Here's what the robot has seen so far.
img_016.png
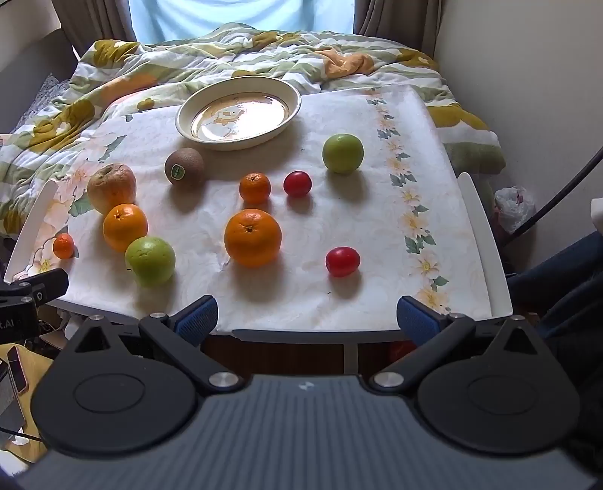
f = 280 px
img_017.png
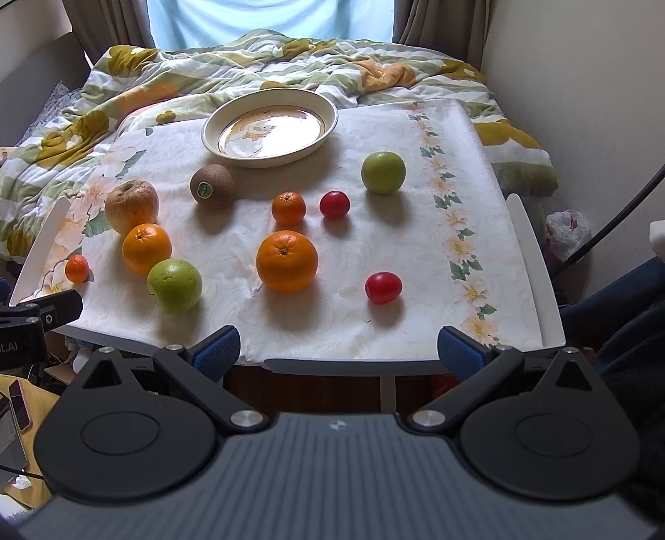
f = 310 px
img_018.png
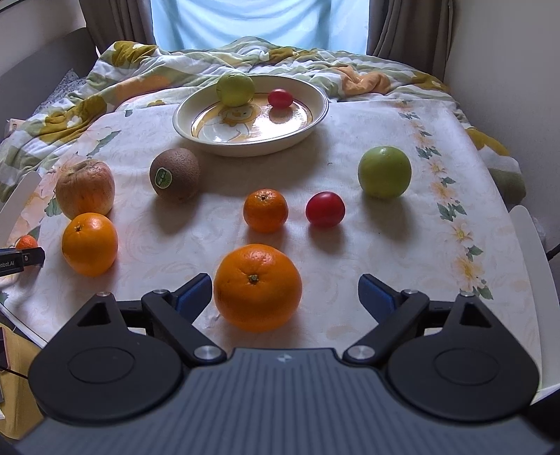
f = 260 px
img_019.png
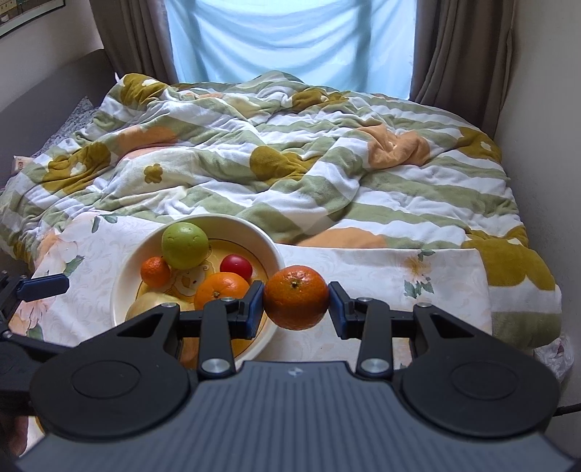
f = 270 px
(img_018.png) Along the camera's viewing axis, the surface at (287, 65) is 956mm out.
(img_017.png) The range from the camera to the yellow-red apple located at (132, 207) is 288mm.
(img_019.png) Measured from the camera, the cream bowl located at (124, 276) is 264mm away.
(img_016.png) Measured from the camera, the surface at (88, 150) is 401mm away.
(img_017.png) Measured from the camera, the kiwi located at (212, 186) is 324mm away.
